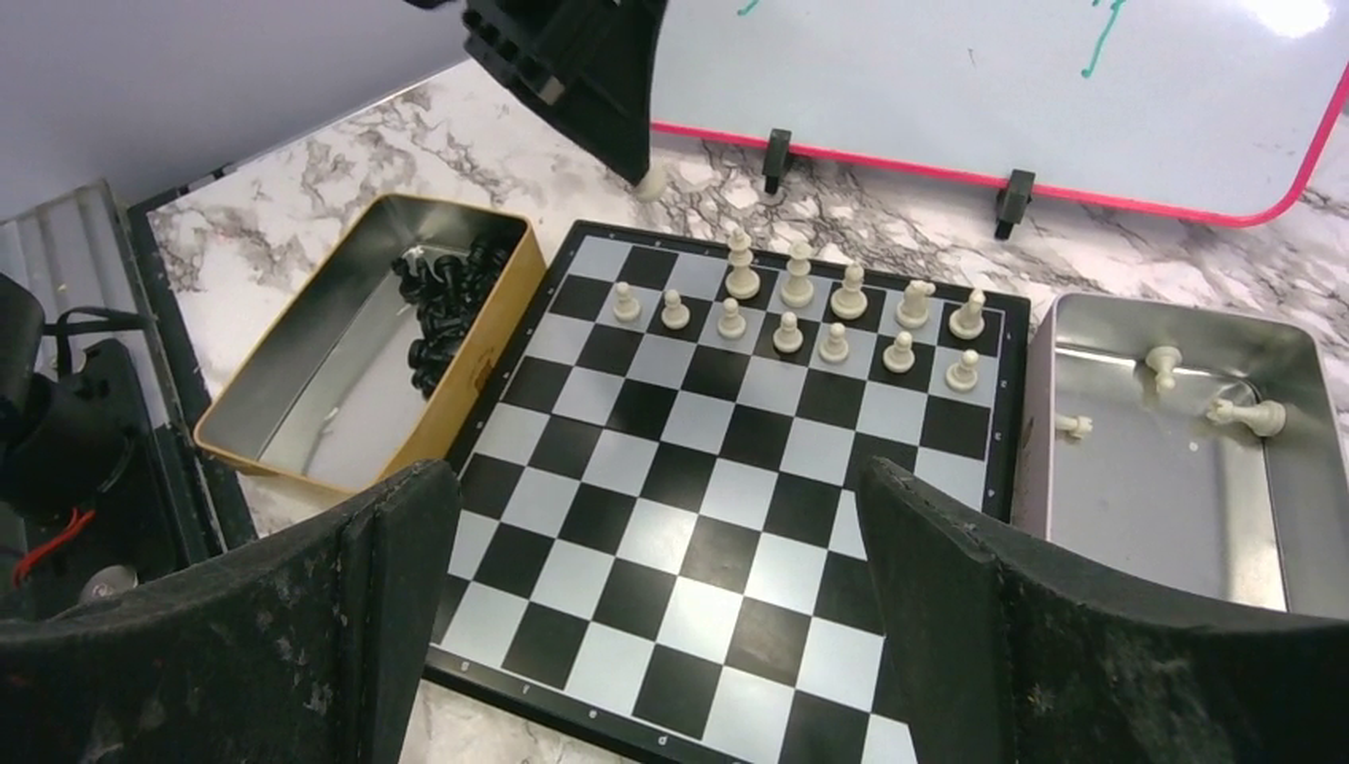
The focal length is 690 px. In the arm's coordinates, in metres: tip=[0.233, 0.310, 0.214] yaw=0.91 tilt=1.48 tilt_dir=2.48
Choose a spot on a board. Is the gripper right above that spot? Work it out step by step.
Board: at (657, 619)
Spot straight below the gripper: (704, 671)
Offset right in the picture ≈ -0.021 m
Offset up in the picture ≈ 0.023 m
Picture right, in the arm's axes = (cos(yaw), sin(yaw)) = (cos(0.91), sin(0.91)) = (0.614, 0.790)
Picture up, in the arm's axes = (-sin(yaw), cos(yaw)) = (-0.790, 0.614)
Move = offset right × picture right + offset up × picture up = -0.021 × (0.614, 0.790) + 0.023 × (-0.790, 0.614) = (-0.031, -0.002) m
Target = tip + move = (0.233, 0.310) + (-0.031, -0.002) = (0.202, 0.308) m
Length of the move = √((-0.031)² + (-0.002)²) = 0.031 m
Lined up (within 0.02 m)? 0.031 ≥ 0.02, so no
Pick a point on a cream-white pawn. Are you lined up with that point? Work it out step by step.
Cream-white pawn: at (963, 373)
Spot straight below the gripper: (704, 671)
Offset right in the picture ≈ 0.138 m
Offset up in the picture ≈ 0.138 m
Picture right, in the arm's axes = (cos(yaw), sin(yaw)) = (cos(0.91), sin(0.91)) = (0.614, 0.790)
Picture up, in the arm's axes = (-sin(yaw), cos(yaw)) = (-0.790, 0.614)
Move = offset right × picture right + offset up × picture up = 0.138 × (0.614, 0.790) + 0.138 × (-0.790, 0.614) = (-0.024, 0.194) m
Target = tip + move = (0.233, 0.310) + (-0.024, 0.194) = (0.209, 0.504) m
Length of the move = √((-0.024)² + 0.194²) = 0.195 m
Lined up (within 0.02 m)? 0.195 ≥ 0.02, so no
